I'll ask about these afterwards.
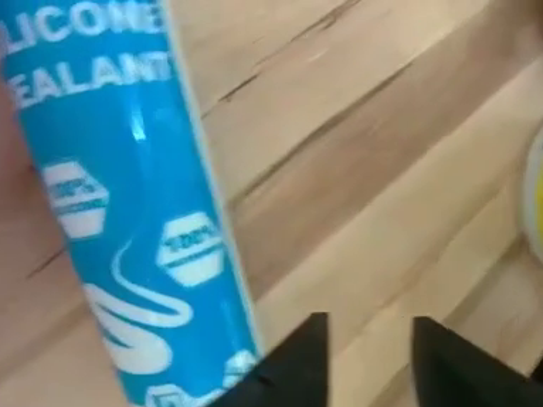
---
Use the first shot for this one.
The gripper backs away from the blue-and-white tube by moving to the right.
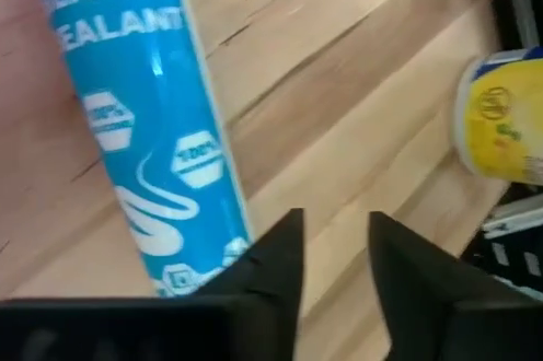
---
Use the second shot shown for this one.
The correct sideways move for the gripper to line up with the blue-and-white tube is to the left.
